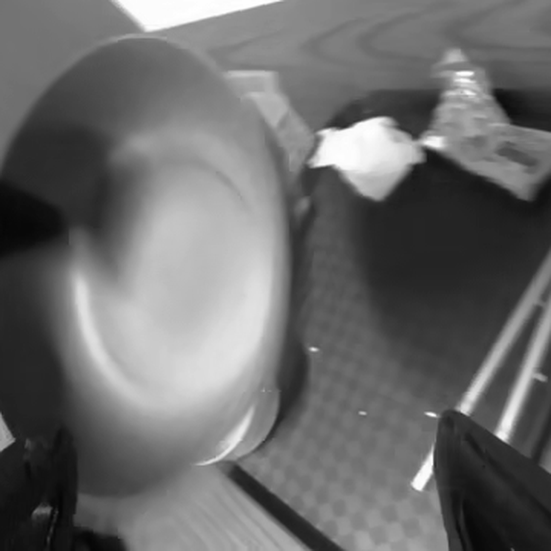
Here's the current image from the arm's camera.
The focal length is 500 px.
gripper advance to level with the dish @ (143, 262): 6.4 inches
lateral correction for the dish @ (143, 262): left
